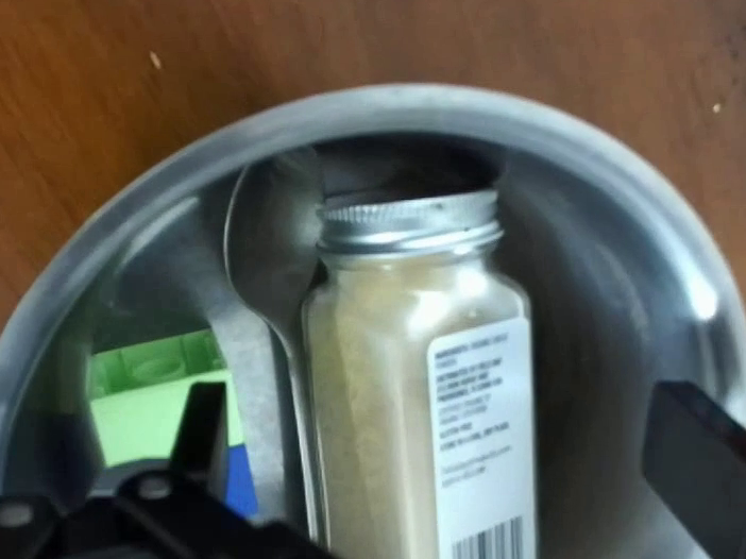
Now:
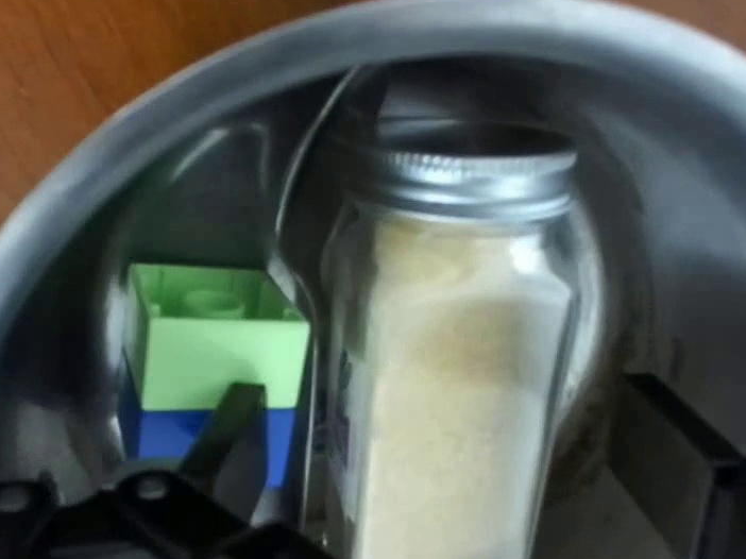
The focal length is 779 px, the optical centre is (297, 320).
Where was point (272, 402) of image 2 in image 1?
[231, 439]
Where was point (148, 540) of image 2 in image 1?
on the gripper
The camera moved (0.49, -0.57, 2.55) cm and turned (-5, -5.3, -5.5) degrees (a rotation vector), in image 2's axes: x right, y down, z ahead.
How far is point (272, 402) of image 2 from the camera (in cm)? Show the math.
Match in image 1: (231, 439)
Lens distortion: small
With the camera's turn undone = (231, 439) rotated by (5, 5.3, 5.5) degrees = (296, 367)
Parallax in y = 367 - 402 = -35 px
Pixels from centre = 367 - 320 = 47 px
Depth = (focal length × move down - pixels from centre × move ahead) / parallax = (779 × (-0.57) - 47 × 2.55) / (-35) = (-444.03 - 119.85) / (-35) = -563.88 / (-35) = 16.1 cm
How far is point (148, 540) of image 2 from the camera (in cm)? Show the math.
Match in image 1: it moves with the camera, so can't triangulate
Estimated depth ≈ 10.8 cm
